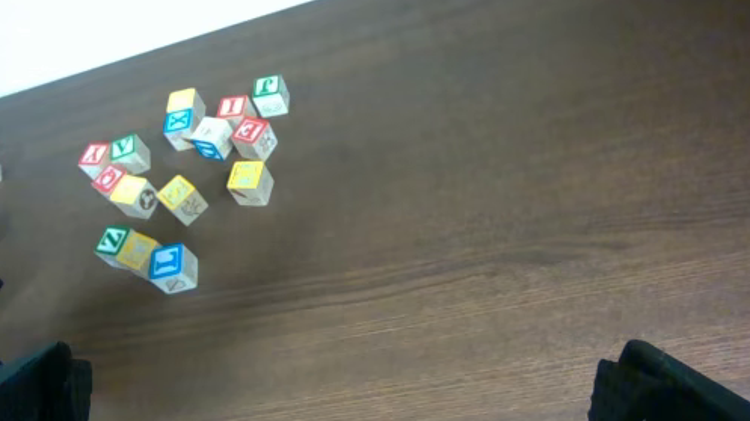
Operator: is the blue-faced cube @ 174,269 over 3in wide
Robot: Nope
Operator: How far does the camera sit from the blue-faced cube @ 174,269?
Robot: The camera is 415mm from the blue-faced cube @ 174,269.
